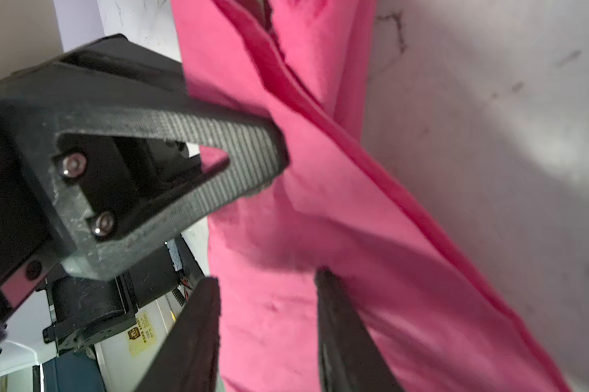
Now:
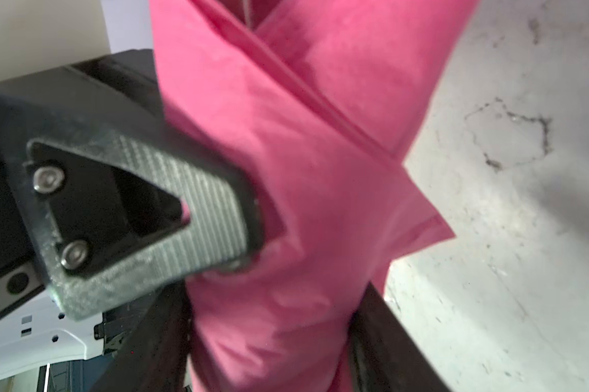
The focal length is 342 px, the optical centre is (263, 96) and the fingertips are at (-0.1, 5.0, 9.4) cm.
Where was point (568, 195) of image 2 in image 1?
[425, 92]
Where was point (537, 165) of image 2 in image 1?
[396, 67]
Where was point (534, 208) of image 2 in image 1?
[399, 114]
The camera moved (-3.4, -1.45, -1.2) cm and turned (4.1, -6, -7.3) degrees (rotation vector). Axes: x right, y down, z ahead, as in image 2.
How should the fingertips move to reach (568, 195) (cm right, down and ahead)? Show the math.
In image 1: (425, 92)
Lens distortion: small
Corrected for the turn = (425, 92) rotated by (-4.1, 6, 7.3) degrees = (470, 141)
Parallax in x = 470 - 568 = -98 px
Pixels from centre = 470 - 263 = 207 px
Depth = (focal length * move right - pixels from centre * move ahead) / parallax = (342 * (-3.4) - 207 * (-1.2)) / (-98) = (-1162.8 - (-248.4)) / (-98) = -914.4 / (-98) = 9.3 cm
Right of the camera ≈ 8.3 cm
Down from the camera ≈ 2.5 cm
Offset = (right, down, depth) - fingertips = (8.3, 2.5, 9.3) - (-0.1, 5.0, 9.4) = (8.4, -2.5, -0.1) cm
Between the fingers? no
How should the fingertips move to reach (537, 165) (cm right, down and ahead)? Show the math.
In image 1: (396, 67)
Lens distortion: small
Corrected for the turn = (396, 67) rotated by (-4.1, 6, 7.3) degrees = (440, 111)
Parallax in x = 440 - 537 = -97 px
Pixels from centre = 440 - 263 = 177 px
Depth = (focal length * move right - pixels from centre * move ahead) / parallax = (342 * (-3.4) - 177 * (-1.2)) / (-97) = (-1162.8 - (-212.4)) / (-97) = -950.4 / (-97) = 9.8 cm
Right of the camera ≈ 7.8 cm
Down from the camera ≈ 1.8 cm
Offset = (right, down, depth) - fingertips = (7.8, 1.8, 9.8) - (-0.1, 5.0, 9.4) = (7.9, -3.2, 0.4) cm
Between the fingers? no
